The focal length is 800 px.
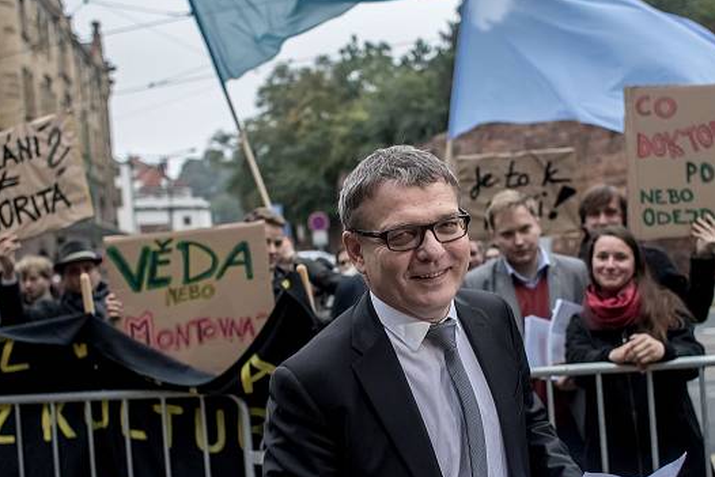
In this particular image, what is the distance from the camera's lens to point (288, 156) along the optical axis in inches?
1500

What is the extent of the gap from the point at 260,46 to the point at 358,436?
142 inches

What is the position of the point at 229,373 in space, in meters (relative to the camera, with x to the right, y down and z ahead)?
(-0.49, 0.51, 3.07)

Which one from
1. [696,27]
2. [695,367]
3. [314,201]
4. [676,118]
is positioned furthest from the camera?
[314,201]

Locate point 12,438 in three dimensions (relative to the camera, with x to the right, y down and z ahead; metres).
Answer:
(-1.44, 0.84, 3.39)

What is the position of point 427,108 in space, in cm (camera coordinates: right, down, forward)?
(273, -505, 3132)

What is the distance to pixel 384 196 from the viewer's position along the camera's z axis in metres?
1.77

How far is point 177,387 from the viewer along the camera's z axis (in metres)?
3.16

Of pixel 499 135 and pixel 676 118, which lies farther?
pixel 499 135

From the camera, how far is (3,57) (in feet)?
112

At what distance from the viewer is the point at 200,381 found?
312 centimetres

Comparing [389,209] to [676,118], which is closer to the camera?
[389,209]

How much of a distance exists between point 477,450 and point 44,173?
12.0 ft

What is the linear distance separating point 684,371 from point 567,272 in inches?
38.0

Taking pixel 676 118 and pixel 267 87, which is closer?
pixel 676 118

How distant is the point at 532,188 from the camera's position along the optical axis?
5.99m

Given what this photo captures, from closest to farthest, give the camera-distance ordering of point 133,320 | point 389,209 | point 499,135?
1. point 389,209
2. point 133,320
3. point 499,135

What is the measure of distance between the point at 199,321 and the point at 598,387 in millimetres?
1667

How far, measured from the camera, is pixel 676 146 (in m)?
4.18

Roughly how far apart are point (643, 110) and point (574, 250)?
1685 cm

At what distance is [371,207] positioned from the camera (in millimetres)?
1782

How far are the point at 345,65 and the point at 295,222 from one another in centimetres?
1096

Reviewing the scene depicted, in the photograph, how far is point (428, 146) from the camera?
29532 mm
